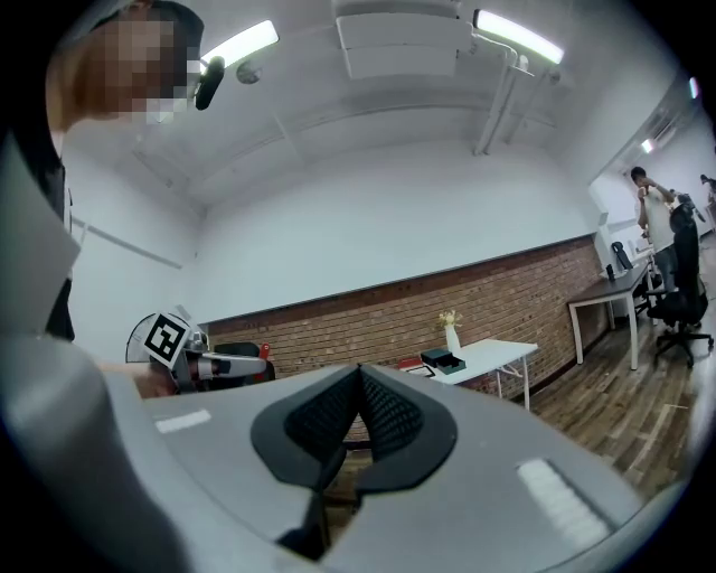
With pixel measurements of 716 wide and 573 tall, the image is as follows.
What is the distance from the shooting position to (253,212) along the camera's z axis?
5.750 ft

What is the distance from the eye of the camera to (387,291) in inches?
58.46

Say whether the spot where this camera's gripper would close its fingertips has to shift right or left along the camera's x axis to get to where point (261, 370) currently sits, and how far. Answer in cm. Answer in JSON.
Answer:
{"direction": "left", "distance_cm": 15.5}

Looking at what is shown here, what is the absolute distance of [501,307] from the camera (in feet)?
4.261

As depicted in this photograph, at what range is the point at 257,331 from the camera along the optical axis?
5.149ft

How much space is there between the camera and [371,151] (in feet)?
5.672

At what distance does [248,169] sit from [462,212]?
98.22 inches

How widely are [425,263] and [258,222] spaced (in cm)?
182.4

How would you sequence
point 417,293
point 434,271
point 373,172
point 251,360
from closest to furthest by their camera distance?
point 251,360
point 434,271
point 417,293
point 373,172

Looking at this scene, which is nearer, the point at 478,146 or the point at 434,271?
the point at 434,271

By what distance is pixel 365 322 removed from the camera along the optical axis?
144.9 centimetres

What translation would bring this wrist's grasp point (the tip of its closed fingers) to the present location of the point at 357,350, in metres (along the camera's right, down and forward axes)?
(-0.024, 0.532, 1.294)

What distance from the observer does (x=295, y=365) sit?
1.440 metres

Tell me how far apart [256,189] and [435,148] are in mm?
2332

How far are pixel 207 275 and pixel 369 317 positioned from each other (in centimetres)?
203.0

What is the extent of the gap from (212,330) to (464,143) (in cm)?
401.8

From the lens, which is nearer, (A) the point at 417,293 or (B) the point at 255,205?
(A) the point at 417,293

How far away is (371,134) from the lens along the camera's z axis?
1598mm

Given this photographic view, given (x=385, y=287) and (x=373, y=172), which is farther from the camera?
(x=373, y=172)

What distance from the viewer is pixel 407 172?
1.591 meters

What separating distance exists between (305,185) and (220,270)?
1404mm

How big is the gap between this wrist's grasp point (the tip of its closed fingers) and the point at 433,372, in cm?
104.8

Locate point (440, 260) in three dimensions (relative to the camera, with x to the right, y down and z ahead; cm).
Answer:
(66.8, -19.6, 134.1)

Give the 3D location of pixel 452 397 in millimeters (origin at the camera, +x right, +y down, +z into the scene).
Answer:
(40, 50, 61)

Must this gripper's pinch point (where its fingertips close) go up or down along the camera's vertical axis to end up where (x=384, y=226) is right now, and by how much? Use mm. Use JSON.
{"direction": "up", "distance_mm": 568}

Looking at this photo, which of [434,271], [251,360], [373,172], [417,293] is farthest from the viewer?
[373,172]

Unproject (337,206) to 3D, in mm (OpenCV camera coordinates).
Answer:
(-237, -770, 1593)
